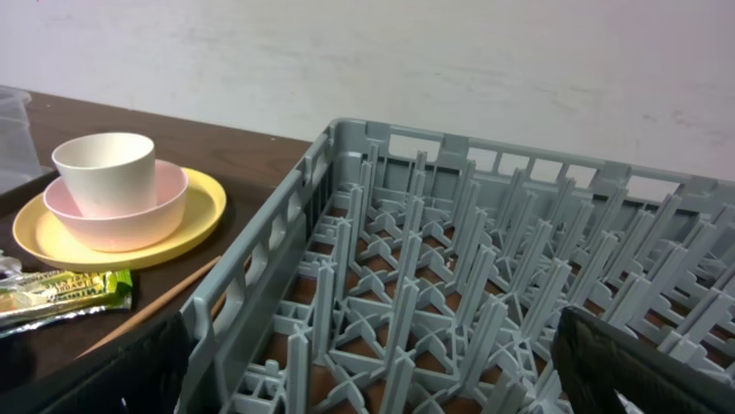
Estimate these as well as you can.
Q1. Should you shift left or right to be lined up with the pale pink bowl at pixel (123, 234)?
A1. left

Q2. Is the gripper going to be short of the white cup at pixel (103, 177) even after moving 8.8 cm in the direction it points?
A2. yep

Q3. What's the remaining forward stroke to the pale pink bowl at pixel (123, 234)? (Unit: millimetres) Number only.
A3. 213

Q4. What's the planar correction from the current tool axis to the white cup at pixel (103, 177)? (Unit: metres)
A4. 0.213 left, 0.033 down

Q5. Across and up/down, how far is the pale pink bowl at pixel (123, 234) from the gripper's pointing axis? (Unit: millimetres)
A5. 213 left, 87 down

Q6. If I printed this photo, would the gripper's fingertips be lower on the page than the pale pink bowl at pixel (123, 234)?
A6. yep

